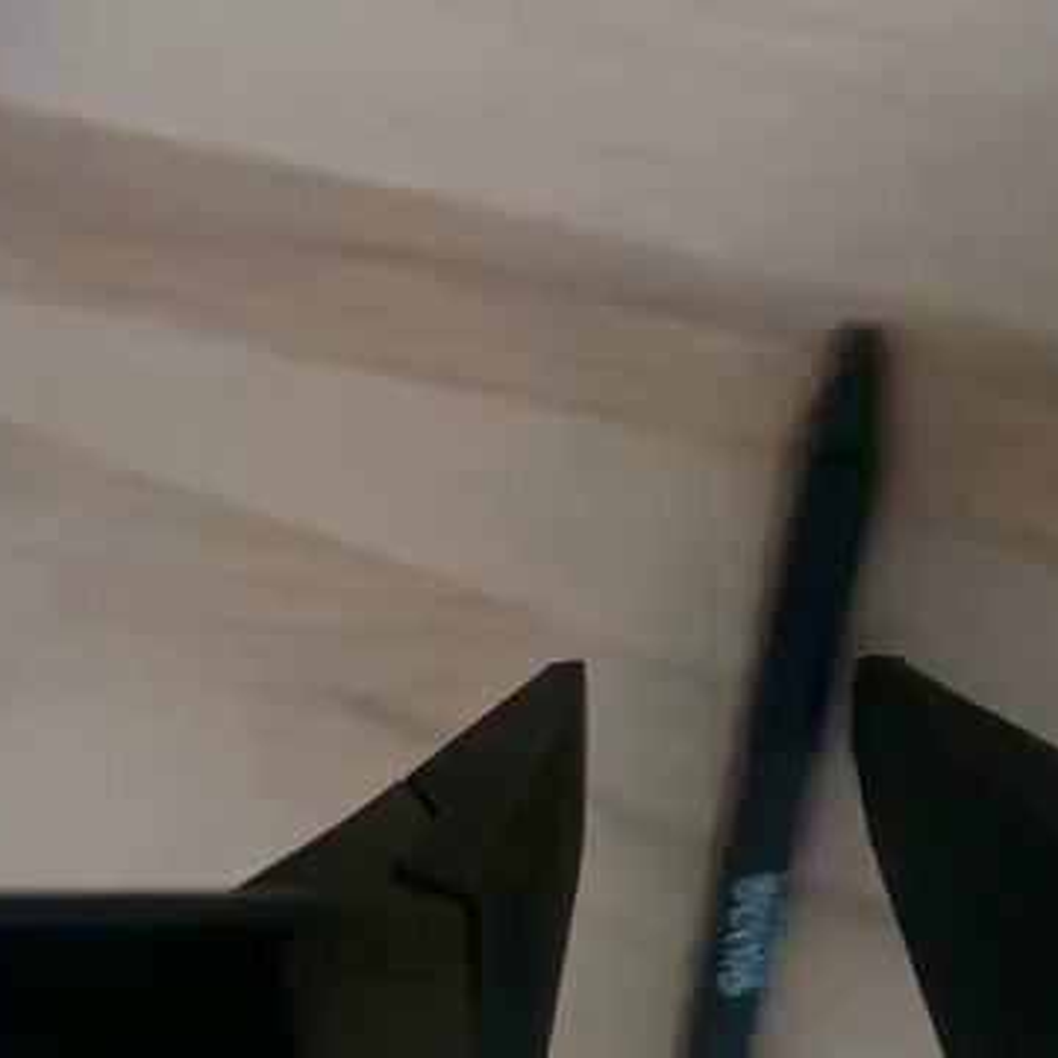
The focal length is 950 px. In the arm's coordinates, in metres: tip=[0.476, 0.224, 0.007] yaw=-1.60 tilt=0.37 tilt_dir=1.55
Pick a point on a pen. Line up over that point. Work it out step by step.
Pen: at (786, 794)
Where the gripper would land: (741, 655)
Gap right in the image ≈ 0.008 m
Gap up in the image ≈ -0.018 m
Image right, in the arm's axes = (cos(yaw), sin(yaw)) = (cos(-1.60), sin(-1.60)) = (-0.029, -1.000)
Image up, in the arm's axes = (-sin(yaw), cos(yaw)) = (1.000, -0.029)
Move = gap right · image right + gap up · image up = 0.008 · (-0.029, -1.000) + (-0.018) · (1.000, -0.029) = (-0.018, -0.007) m
Target = tip + move = (0.476, 0.224) + (-0.018, -0.007) = (0.458, 0.217) m
Distance to move = √((-0.018)² + (-0.007)²) = 0.019 m
Lined up before the move (within 0.02 m)? 0.019 < 0.02, so yes
